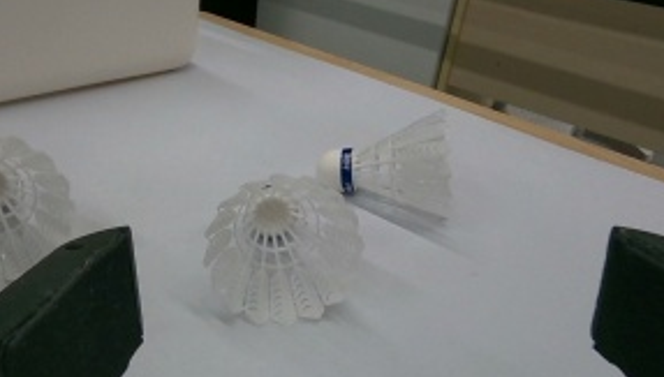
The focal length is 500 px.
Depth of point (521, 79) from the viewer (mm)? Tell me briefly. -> Its depth is about 1459 mm.
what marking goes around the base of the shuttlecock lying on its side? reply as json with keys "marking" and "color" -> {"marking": "band", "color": "blue"}
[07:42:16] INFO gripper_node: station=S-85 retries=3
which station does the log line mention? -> station S-85
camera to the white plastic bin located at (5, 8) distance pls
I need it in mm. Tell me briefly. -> About 321 mm from the camera.
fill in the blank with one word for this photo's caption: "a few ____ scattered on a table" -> shuttlecocks
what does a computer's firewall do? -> filters network traffic
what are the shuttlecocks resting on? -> they're resting on a white tabletop.
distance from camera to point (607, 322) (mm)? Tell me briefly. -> The camera is 89 mm from point (607, 322).
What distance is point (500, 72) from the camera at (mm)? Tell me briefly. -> Roughly 1488 mm.
